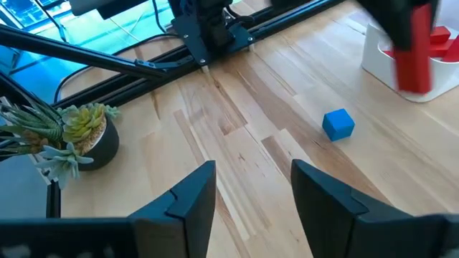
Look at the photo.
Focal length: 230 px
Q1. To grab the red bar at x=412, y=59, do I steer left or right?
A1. Right

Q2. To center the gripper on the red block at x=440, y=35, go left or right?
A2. Right

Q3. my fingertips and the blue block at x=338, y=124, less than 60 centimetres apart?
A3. Yep

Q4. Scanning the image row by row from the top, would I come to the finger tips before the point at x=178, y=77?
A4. Nope

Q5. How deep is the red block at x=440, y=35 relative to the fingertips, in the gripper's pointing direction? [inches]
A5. Around 12.0 inches

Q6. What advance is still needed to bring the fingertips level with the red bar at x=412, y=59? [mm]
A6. Around 107 millimetres

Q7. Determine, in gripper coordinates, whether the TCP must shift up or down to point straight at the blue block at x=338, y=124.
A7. Down

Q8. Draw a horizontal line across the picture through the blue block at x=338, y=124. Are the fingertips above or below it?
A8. Below

